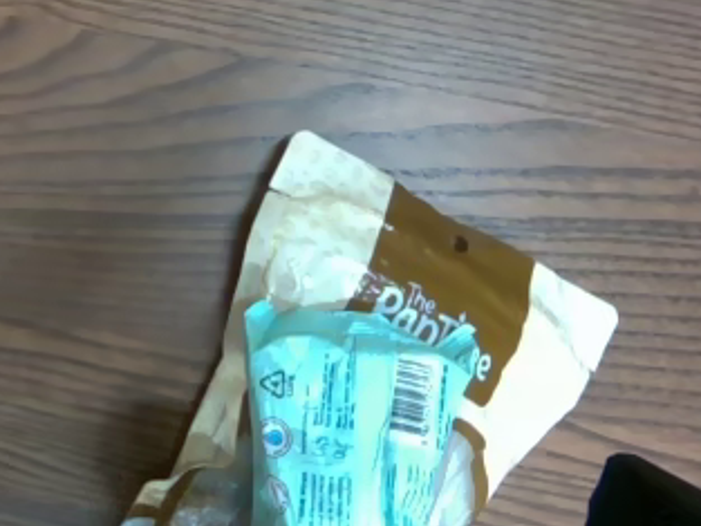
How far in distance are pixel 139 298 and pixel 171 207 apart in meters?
0.039

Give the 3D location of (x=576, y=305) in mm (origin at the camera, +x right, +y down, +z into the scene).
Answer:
(89, 17, 314)

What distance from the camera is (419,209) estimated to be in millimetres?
287

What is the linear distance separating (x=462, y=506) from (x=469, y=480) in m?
0.011

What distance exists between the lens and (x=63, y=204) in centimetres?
28.0

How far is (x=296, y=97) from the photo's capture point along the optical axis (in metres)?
0.294

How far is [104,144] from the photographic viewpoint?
28.2cm

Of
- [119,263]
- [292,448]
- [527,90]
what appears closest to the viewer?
[292,448]

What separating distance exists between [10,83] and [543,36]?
219 mm

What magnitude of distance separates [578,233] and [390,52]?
107 mm

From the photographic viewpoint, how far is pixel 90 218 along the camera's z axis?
28.2 centimetres

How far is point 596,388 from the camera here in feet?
1.053

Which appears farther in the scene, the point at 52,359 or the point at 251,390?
the point at 52,359

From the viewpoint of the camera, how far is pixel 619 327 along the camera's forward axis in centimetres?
32.1

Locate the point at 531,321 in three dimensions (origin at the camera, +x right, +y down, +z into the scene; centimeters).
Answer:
(6.8, 2.2, 29.8)

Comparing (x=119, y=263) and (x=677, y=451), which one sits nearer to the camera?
(x=119, y=263)

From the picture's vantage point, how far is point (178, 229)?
11.36 inches

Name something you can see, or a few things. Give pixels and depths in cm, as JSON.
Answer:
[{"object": "brown paper bag", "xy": [460, 312], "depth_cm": 27.7}, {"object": "teal packet", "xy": [354, 477], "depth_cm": 24.4}]
